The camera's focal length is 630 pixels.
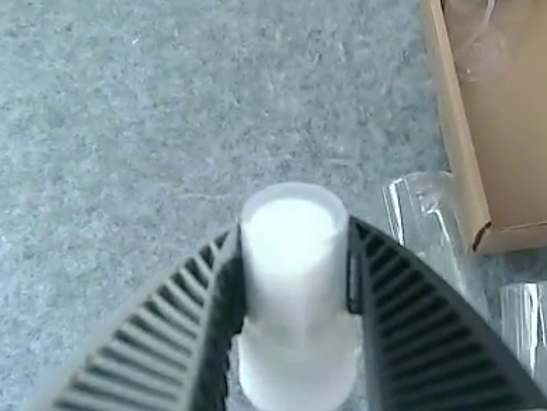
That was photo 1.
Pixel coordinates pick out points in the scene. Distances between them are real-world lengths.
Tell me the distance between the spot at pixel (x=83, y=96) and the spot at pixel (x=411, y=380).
35.4cm.
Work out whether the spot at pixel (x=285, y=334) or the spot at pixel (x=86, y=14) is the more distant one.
The spot at pixel (x=86, y=14).
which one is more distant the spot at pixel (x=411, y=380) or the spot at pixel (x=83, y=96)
The spot at pixel (x=83, y=96).
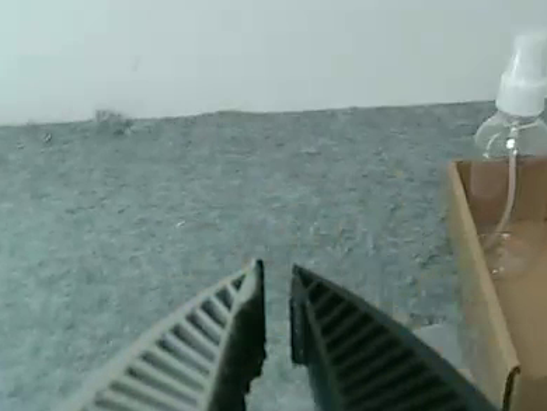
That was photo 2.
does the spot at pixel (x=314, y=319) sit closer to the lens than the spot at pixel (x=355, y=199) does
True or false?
True.
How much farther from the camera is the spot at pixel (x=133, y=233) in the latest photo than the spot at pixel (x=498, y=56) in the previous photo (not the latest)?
9.9cm.
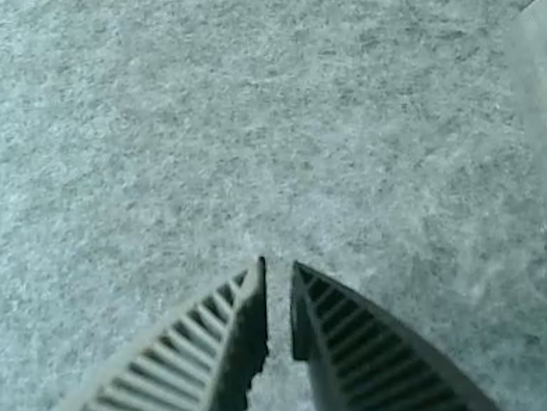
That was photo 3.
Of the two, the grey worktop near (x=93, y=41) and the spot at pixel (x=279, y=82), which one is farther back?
The grey worktop near (x=93, y=41).
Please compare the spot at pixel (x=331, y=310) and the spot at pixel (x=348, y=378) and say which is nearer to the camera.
The spot at pixel (x=348, y=378).
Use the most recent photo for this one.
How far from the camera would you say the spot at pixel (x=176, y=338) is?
10.4cm.
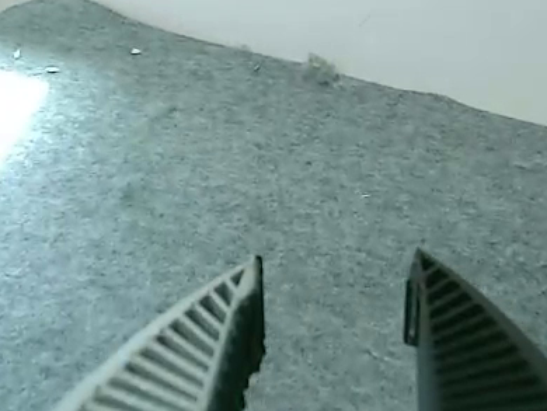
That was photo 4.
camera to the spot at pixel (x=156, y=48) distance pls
54.2cm.
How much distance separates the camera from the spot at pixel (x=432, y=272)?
12.2cm.
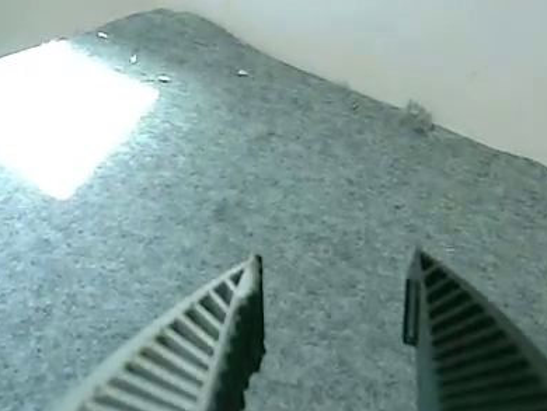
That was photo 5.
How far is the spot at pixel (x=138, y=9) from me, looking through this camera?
64.9cm.
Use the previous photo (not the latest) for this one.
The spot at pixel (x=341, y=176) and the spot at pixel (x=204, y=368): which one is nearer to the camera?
The spot at pixel (x=204, y=368).
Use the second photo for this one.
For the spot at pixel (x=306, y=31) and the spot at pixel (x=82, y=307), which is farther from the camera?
The spot at pixel (x=306, y=31).
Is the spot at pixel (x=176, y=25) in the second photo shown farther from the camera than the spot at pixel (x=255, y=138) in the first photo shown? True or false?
True.
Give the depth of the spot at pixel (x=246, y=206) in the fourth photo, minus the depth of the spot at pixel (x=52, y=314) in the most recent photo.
6.7cm.
